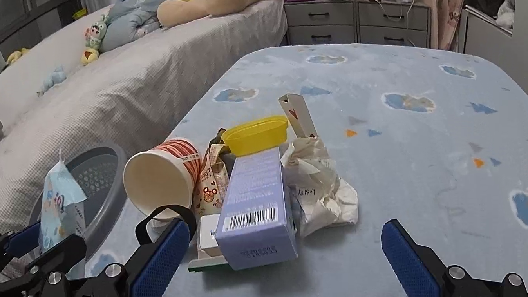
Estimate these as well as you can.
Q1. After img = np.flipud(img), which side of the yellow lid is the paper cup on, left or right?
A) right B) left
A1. B

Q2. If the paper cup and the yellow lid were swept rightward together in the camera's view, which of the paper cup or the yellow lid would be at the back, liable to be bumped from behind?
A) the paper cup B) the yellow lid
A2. A

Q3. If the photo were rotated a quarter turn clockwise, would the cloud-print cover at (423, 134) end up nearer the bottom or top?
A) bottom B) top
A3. A

